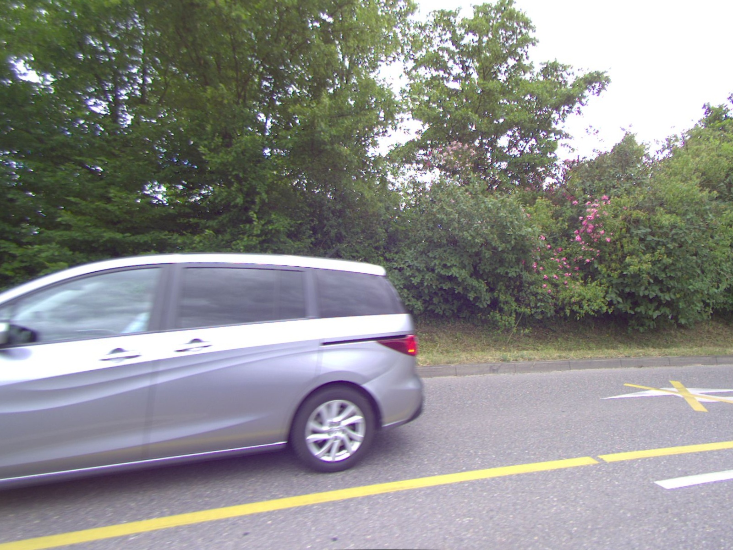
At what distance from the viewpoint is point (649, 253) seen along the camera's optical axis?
870 centimetres

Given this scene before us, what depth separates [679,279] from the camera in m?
8.71

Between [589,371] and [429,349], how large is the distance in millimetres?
4409

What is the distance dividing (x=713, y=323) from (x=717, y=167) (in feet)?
12.0

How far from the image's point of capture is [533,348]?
8.55 metres

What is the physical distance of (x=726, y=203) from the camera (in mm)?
9422

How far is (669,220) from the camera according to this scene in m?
7.93

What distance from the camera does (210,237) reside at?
7613 mm

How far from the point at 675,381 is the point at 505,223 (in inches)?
136

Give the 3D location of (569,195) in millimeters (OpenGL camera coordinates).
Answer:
(4879, 1821, -10632)

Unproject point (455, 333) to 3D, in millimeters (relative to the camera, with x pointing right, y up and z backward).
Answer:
(748, -476, -3747)

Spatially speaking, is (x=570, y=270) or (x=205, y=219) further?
(x=570, y=270)

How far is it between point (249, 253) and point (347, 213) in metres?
2.59

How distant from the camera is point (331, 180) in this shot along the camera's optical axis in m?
10.4

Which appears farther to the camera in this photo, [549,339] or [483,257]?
[549,339]

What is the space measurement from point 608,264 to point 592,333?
1601mm

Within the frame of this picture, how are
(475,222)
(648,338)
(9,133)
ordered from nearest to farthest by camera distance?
(475,222) < (9,133) < (648,338)

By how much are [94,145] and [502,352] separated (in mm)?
7373

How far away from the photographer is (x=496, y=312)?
8.72 meters

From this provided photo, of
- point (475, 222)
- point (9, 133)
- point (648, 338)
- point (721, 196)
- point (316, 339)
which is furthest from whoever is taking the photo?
point (721, 196)

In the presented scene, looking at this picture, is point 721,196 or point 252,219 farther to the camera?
point 721,196

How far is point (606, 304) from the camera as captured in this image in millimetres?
10215

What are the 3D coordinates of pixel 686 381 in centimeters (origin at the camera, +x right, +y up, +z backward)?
(459, -146, -623)
